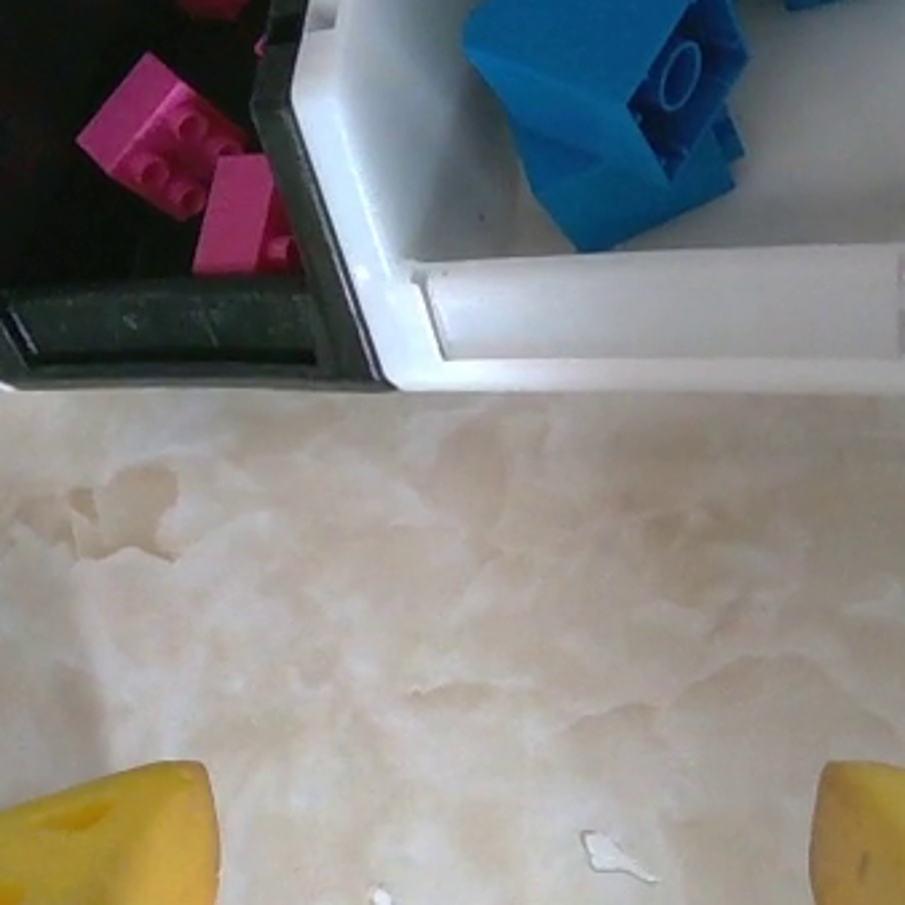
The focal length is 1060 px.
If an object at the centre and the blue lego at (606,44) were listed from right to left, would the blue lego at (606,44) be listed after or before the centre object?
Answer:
before
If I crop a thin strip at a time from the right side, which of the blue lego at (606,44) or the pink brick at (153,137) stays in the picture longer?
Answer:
the pink brick
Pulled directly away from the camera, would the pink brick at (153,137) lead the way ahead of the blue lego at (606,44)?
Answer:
yes
